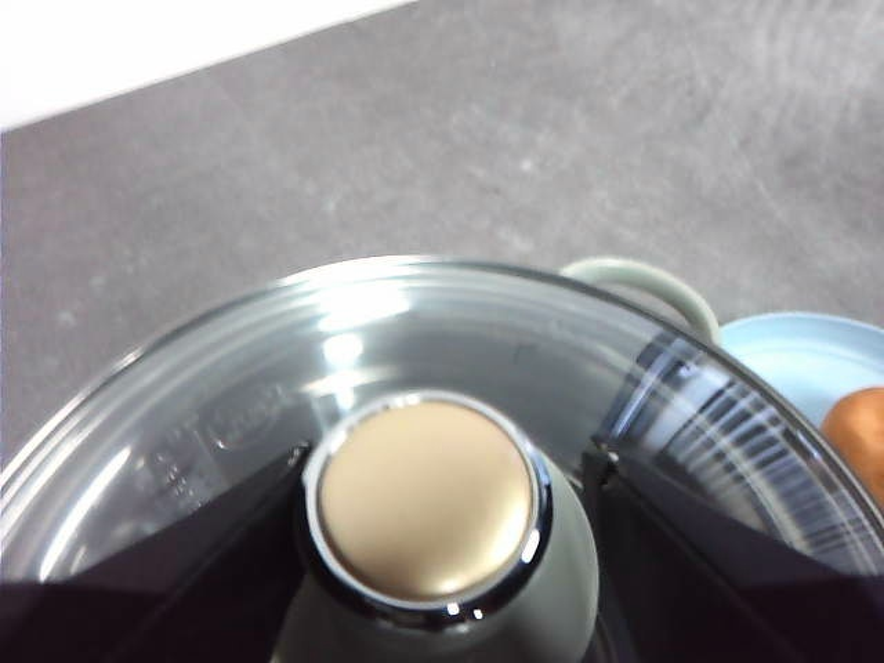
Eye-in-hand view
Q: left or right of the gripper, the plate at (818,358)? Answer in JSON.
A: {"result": "right"}
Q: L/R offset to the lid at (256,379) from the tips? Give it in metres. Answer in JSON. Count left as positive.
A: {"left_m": 0.068}
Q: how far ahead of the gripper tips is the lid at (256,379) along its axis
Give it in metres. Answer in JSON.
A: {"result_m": 0.083}
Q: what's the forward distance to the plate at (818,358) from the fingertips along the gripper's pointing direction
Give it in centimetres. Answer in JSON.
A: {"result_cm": 22.6}
